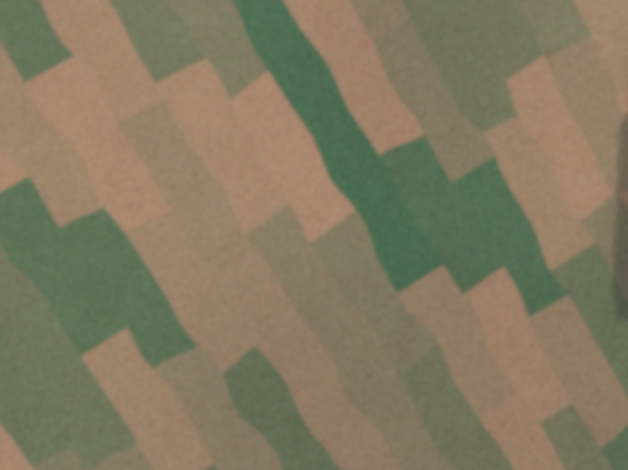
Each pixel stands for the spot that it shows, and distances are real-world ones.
The direct distance between the point at 36,424 and the point at 287,119 works out to 8 cm.
The camera sees the point at 420,26 at a depth of 23 cm.
The Euclidean distance from the point at 334,437 to the point at 584,235 measures 7 cm.
The vector from the point at 45,279 to the point at 420,26 has a length of 9 cm.
